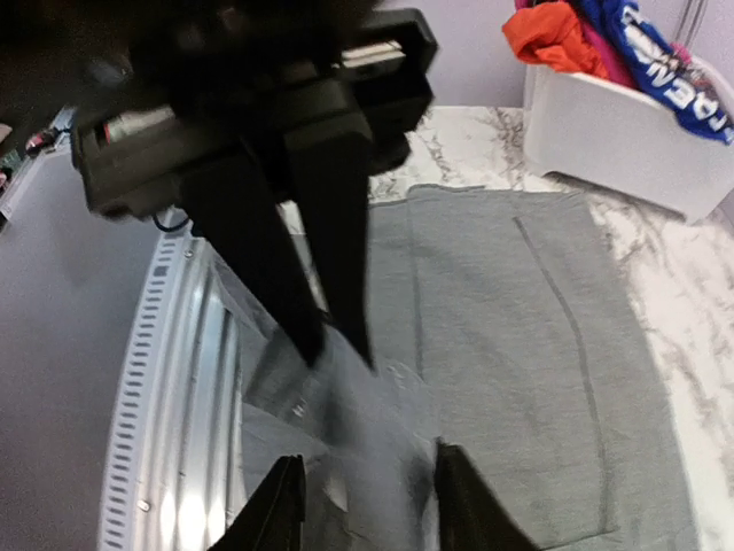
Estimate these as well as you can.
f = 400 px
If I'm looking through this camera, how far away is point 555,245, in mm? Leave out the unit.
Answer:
414
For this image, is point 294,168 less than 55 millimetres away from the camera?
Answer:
No
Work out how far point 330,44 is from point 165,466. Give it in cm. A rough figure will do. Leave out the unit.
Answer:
35
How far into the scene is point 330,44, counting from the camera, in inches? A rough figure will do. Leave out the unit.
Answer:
3
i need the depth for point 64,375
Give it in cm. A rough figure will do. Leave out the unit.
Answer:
34
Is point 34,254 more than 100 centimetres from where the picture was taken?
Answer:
No
